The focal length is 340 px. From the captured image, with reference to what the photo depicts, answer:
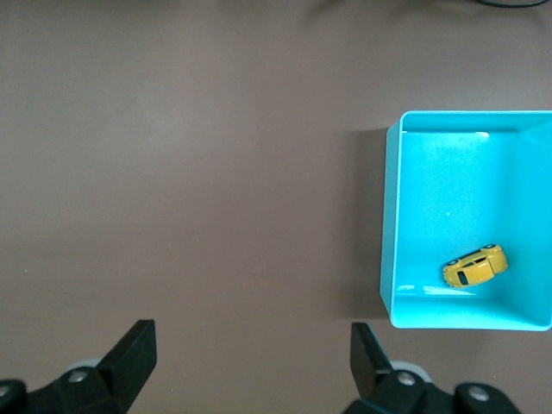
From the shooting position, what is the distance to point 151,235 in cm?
60.7

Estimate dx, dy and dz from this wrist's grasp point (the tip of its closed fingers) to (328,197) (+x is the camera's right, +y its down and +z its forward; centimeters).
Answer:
(9.9, -7.9, 42.2)

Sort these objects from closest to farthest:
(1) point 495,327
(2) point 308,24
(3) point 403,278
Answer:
(1) point 495,327
(2) point 308,24
(3) point 403,278

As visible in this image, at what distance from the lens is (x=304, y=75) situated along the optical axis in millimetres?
566

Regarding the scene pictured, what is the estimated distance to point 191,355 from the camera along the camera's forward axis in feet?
2.060

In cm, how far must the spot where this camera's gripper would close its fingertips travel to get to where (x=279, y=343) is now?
49.3

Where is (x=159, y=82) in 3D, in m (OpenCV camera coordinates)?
(-0.207, -0.219, 0.578)

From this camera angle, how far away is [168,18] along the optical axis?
0.566m

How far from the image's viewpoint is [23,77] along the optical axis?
58.6 centimetres

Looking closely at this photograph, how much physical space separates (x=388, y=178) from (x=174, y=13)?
1.494 feet

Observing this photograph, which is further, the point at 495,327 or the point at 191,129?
the point at 191,129

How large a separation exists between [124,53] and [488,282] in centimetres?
75.5

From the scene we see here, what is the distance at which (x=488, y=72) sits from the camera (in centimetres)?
55.4

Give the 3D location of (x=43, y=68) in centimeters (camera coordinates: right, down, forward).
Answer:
(-41.4, -24.7, 58.3)

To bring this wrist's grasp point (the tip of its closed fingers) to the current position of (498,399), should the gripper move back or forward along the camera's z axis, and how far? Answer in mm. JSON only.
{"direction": "back", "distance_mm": 71}

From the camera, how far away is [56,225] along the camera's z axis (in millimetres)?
612

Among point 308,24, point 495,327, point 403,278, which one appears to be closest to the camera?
point 495,327

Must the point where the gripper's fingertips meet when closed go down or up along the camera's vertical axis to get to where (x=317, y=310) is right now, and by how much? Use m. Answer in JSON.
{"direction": "down", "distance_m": 0.126}

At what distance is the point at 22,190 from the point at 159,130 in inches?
11.10

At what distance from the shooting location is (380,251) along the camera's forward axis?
1.942ft

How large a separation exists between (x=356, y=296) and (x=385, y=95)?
355 mm

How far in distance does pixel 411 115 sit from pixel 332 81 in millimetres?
151

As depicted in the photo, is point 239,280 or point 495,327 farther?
point 239,280

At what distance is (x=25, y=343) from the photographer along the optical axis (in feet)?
2.098

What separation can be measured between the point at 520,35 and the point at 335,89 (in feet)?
1.027

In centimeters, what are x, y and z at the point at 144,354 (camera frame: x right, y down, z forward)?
(-5.5, 6.0, 13.8)
